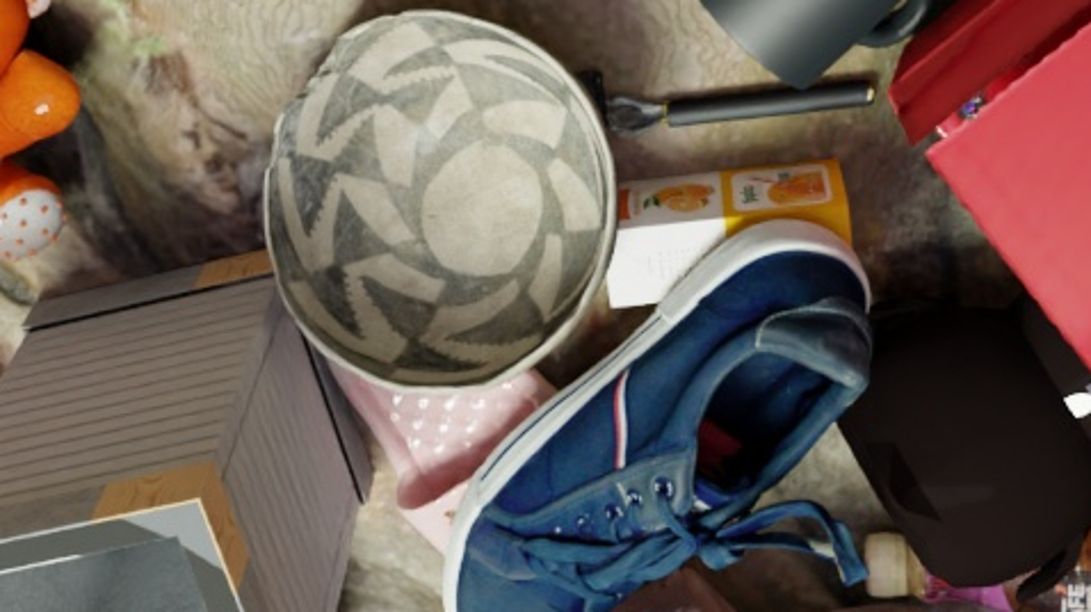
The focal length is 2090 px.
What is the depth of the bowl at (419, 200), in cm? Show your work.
Endpoints: (439, 10), (439, 389)
Actual size ≈ 18.0 cm
Apparent size = 389 - 10 = 379 px
Distance = focal length * actual size / apparent size = 2090 * 18.0 / 379 = 99.3 cm
